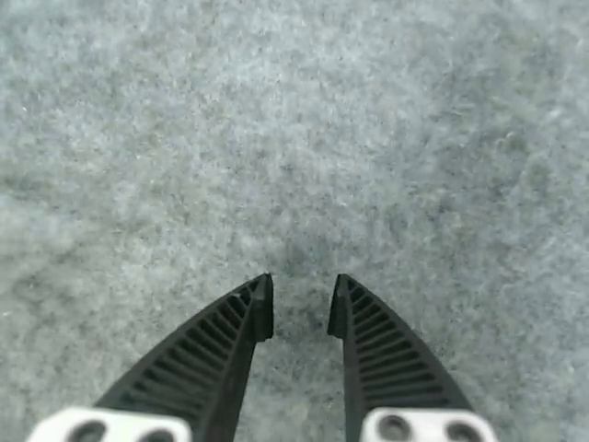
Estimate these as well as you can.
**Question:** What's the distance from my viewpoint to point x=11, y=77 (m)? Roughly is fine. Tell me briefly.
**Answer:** About 0.17 meters from the camera.

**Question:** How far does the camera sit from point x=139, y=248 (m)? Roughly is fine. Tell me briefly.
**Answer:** Roughly 0.16 meters.

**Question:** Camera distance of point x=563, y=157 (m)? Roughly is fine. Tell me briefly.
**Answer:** Close to 0.17 meters.

